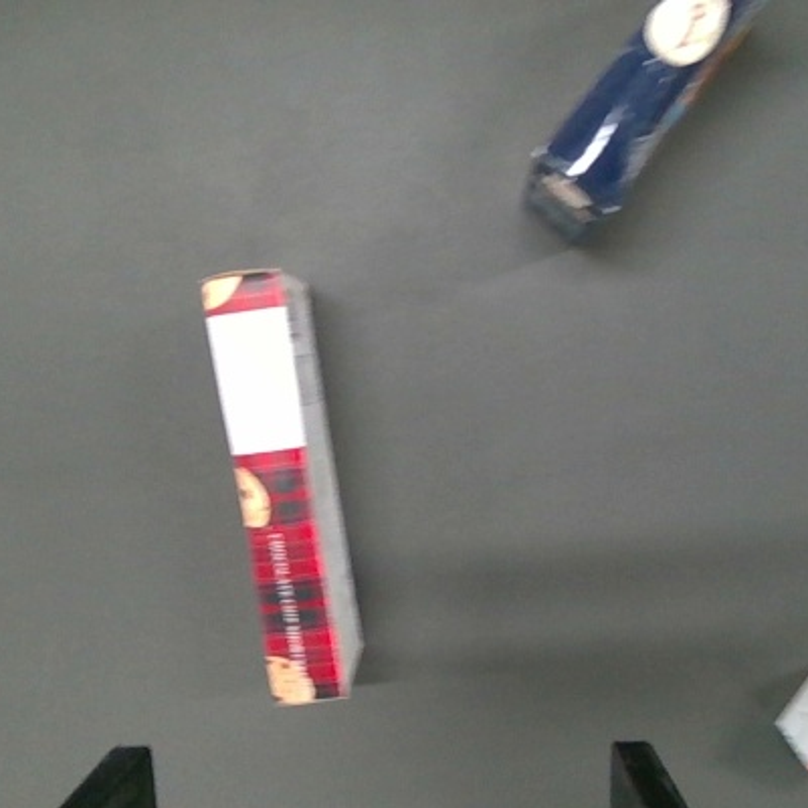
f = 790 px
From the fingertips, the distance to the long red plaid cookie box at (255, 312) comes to 28.5 centimeters.
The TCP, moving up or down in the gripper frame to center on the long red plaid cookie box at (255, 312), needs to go 10.5 centimeters up.
